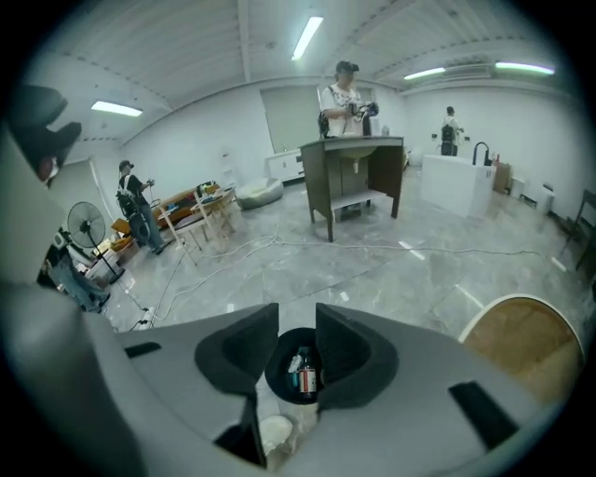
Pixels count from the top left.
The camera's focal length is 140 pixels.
Straight-line distance, the surface at x=171, y=240 to the surface at x=237, y=172 (feet)? -> 7.2 feet
The surface at x=307, y=226 vs the surface at x=171, y=240: is the first one farther from the camera? -> no
Work out how far the surface at x=193, y=165 is from the camera's viewpoint. Give it in feet. -> 9.3 feet
